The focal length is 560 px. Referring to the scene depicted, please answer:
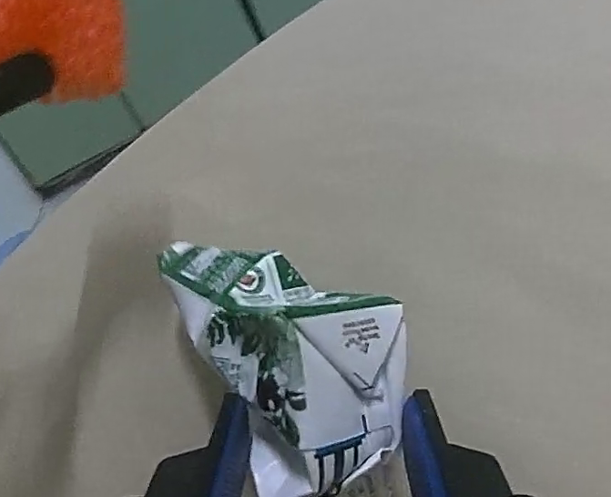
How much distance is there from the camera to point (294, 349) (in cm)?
12.5

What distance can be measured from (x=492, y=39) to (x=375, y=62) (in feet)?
0.277

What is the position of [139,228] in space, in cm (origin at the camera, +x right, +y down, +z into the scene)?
(-10.3, -1.3, 33.8)

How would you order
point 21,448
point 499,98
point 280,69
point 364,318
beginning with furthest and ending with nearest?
point 280,69, point 499,98, point 21,448, point 364,318

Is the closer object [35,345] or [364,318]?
[364,318]

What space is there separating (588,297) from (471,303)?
1.76 inches

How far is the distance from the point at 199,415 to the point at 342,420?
111 millimetres

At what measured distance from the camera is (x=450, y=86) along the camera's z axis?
0.322m

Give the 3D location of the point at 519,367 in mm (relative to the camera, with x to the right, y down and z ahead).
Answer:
(72, 40, 177)

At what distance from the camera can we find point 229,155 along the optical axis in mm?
359

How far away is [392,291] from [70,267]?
222 millimetres

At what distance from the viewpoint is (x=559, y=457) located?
0.487ft

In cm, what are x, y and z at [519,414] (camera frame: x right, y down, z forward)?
(6.8, 5.3, 16.5)

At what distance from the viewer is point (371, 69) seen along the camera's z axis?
1.227 ft

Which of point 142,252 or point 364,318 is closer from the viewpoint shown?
point 364,318

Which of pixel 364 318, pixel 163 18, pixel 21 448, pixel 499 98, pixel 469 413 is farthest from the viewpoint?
pixel 163 18

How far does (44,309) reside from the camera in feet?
1.049

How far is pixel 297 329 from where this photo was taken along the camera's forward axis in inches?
4.99

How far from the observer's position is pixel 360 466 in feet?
0.375

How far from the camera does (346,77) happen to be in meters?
0.381

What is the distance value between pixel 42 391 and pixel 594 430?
255mm

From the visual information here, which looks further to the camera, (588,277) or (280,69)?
(280,69)

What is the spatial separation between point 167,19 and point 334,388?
156.6cm
